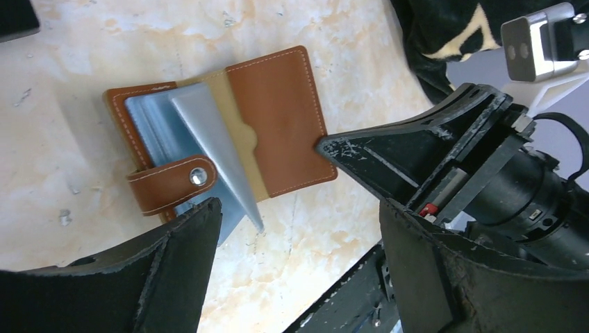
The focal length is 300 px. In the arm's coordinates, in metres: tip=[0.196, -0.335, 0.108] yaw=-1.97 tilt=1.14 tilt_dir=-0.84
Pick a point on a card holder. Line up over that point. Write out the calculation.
Card holder: pixel (262, 89)
Where the gripper would land: (208, 201)
Error right in the image ≈ 0.019 m
Error up in the image ≈ 0.080 m
Image right, in the arm's axes = (cos(yaw), sin(yaw)) = (cos(-1.97), sin(-1.97)) = (-0.389, -0.921)
Image up, in the arm's axes = (-sin(yaw), cos(yaw)) = (0.921, -0.389)
Move = error right × image right + error up × image up = 0.019 × (-0.389, -0.921) + 0.080 × (0.921, -0.389) = (0.066, -0.049) m
Goal = tip + move = (0.196, -0.335) + (0.066, -0.049) = (0.262, -0.384) m
Distance to move = √(0.066² + (-0.049)²) = 0.082 m
Lined up before moving (within 0.02 m)? 0.082 ≥ 0.02, so no
